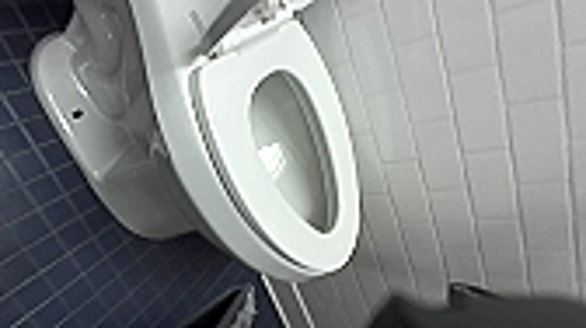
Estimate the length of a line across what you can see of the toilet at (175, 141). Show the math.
Physical size ≈ 56.1 cm
Edge pixels: (64, 141), (347, 141)
Size in the image = 347 − 64 = 283 px
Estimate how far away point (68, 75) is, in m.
0.624
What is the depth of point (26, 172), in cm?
57.0
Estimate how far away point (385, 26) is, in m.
0.574
